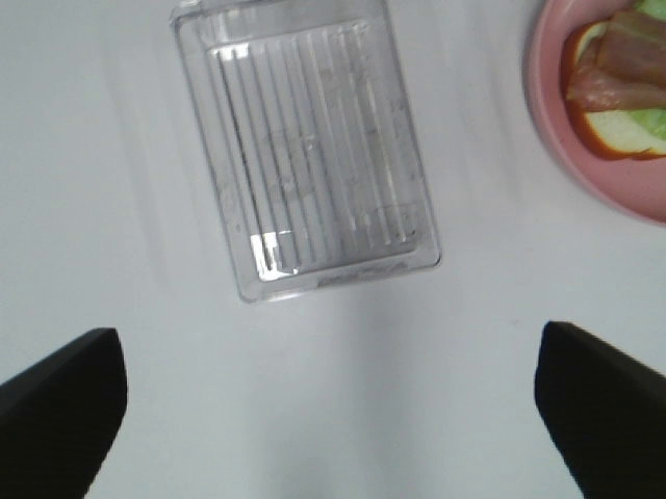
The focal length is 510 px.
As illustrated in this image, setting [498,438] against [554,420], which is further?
[498,438]

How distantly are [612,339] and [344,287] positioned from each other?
19.4 centimetres

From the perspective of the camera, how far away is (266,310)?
1.212 feet

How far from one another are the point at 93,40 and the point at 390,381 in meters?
0.321

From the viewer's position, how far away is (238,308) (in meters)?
0.369

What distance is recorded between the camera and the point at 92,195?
14.45 inches

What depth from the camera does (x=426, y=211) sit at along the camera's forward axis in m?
0.368

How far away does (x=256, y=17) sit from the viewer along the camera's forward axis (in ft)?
1.196

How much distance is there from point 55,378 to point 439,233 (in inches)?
11.97

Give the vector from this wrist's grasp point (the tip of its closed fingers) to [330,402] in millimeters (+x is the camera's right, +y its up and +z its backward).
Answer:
(0, -95, -250)

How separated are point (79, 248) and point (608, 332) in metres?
0.381

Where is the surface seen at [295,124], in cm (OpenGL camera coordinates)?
(-2.6, 7.3, -36.6)

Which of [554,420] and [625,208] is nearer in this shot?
[554,420]

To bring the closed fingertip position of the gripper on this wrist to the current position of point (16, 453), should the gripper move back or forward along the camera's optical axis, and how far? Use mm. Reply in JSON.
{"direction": "back", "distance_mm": 40}

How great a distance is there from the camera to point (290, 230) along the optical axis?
1.207ft

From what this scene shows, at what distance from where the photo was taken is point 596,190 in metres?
0.347

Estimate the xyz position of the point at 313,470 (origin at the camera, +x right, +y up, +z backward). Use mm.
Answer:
(-12, -175, -371)

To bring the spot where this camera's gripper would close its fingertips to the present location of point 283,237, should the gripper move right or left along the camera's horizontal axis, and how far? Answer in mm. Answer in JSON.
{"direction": "left", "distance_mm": 34}

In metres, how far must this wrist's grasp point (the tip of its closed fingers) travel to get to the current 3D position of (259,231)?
0.254

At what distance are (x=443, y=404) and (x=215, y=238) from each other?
20.3 cm

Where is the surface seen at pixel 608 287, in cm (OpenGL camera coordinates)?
(19.7, -4.3, -36.9)

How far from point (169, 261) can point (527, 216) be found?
0.845 ft

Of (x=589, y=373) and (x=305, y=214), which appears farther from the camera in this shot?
(x=305, y=214)

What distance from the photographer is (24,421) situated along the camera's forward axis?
3.28 inches

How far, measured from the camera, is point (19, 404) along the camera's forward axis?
3.29 inches
